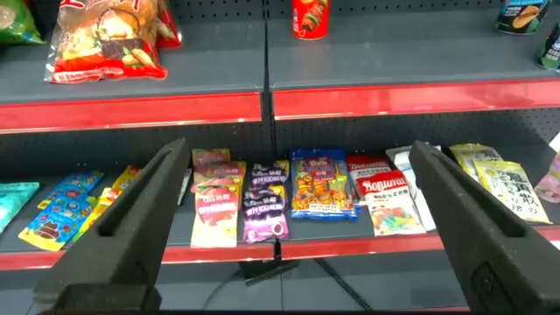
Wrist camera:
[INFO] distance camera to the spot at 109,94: 40 cm.
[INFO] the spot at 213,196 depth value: 73 cm.
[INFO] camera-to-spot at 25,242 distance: 73 cm.
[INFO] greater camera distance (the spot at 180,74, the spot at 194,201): The spot at 194,201.
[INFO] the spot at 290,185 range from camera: 78 cm.
